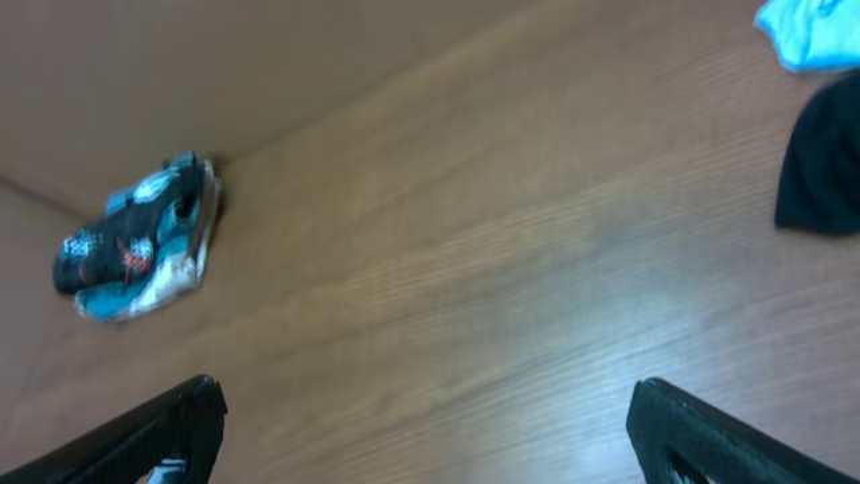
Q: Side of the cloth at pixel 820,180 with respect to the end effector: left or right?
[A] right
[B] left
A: A
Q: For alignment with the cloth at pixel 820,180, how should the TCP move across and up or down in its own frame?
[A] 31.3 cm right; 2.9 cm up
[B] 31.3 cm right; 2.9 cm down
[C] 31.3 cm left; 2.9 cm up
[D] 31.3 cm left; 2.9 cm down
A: B
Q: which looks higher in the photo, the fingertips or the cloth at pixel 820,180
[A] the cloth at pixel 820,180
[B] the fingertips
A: A
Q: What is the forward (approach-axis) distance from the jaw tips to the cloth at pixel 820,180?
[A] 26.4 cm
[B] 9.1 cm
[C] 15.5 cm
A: A
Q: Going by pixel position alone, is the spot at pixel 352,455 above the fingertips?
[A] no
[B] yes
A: A
